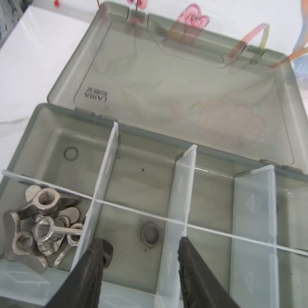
Along the tool axis, the grey hex nut at (150, 236) sits beyond the tool tip by 0.061 meters.
Along the gripper's pointing direction, the smoky-grey organiser box at (24, 140) lies ahead of the fingertips by 0.077 meters.
Measured at the fingertips, my distance to the box lid at (185, 87) is 0.206 meters.
Depth-wise, along the approach, the dark nut at (110, 252) lies in front of the fingers by 0.048 meters.
